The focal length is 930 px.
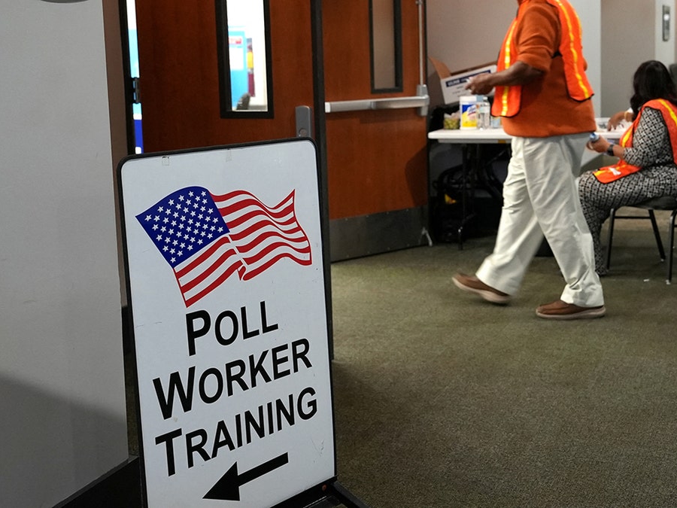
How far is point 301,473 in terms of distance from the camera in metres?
2.04

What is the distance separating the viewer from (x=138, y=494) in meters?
2.44

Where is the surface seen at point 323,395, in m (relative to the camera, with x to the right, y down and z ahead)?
(-0.03, 0.31, 2.08)

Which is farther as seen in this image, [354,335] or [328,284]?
[354,335]

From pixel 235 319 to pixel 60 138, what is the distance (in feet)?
1.96

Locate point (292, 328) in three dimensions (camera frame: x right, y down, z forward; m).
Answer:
(-0.10, 0.16, 2.02)

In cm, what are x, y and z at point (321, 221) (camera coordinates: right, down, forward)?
(-4, -7, 211)

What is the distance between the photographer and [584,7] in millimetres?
6475

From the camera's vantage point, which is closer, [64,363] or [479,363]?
[64,363]

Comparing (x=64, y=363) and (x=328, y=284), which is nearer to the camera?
(x=64, y=363)

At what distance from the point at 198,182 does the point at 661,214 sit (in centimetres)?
581

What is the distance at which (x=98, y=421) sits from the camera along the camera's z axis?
2.27m

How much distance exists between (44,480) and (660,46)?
11373mm

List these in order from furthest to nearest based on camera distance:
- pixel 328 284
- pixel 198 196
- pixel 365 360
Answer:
pixel 365 360 → pixel 328 284 → pixel 198 196

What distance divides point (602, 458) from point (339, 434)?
0.82 metres

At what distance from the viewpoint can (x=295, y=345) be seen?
202 cm

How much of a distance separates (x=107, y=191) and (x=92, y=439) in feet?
1.94

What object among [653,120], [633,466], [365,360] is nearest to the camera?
[633,466]

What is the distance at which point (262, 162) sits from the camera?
6.46ft

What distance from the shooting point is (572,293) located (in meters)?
4.21

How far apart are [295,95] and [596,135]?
179cm

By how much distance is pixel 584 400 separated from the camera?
321cm

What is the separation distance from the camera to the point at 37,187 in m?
2.04
